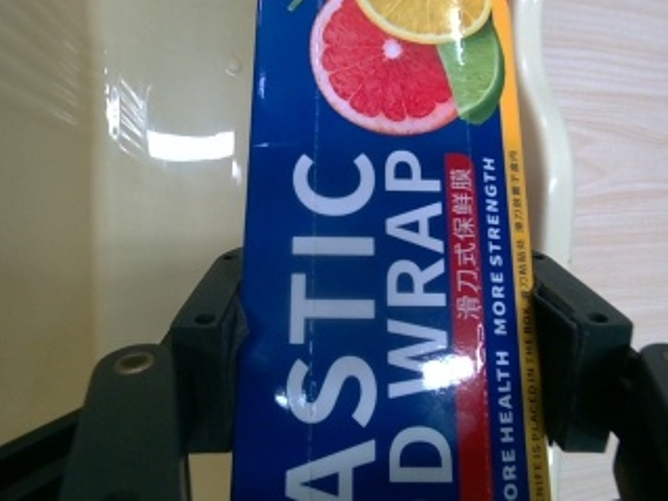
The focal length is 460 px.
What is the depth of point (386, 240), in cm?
8.5
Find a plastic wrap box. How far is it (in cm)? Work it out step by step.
Location: (382, 313)
Endpoints: (243, 249), (530, 249)
Apparent size = 530 - 243 = 287 px
True size ≈ 5.4 cm
Depth = focal length × true size / apparent size = 460 × 5.4 / 287 = 8.7 cm
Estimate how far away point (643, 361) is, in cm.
6.7
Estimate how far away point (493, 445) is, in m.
0.078
